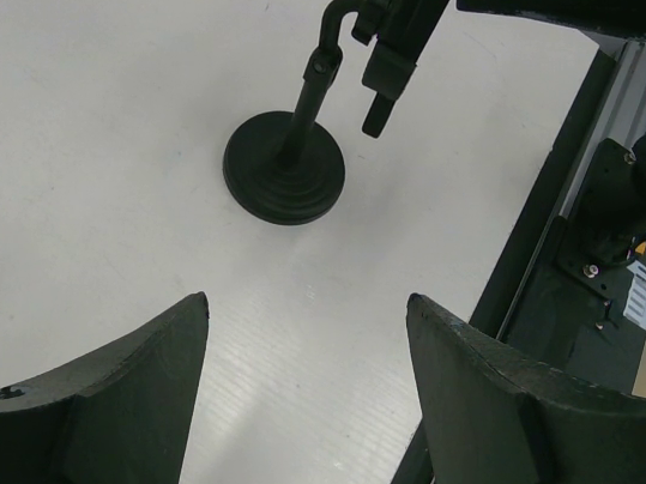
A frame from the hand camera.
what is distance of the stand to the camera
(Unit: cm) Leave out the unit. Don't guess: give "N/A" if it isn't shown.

41.3

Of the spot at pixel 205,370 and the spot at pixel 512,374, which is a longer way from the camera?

spot at pixel 205,370

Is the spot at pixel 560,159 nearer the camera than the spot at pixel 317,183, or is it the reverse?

spot at pixel 317,183

